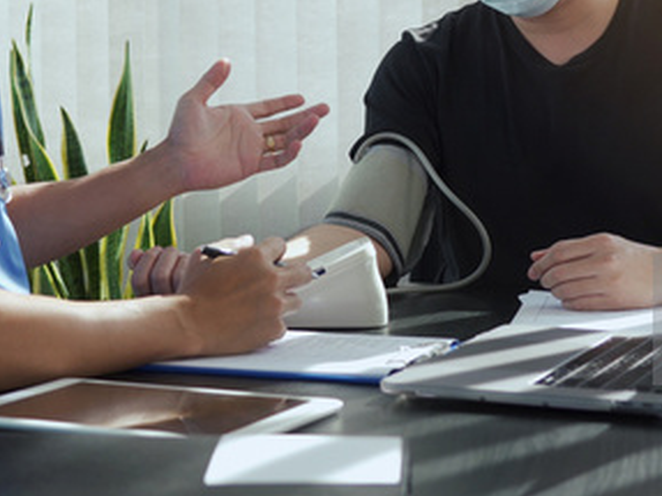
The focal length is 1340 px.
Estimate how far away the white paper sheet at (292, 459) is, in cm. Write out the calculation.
Endpoints: (208, 460), (405, 459)
Actual span ≈ 12.2 cm
Span in the image = √((405 − 208)² + (460 − 459)²) = 197 px
Depth = focal length × actual span ÷ span in the image = 1340 × 12.2 ÷ 197 = 83.0 cm
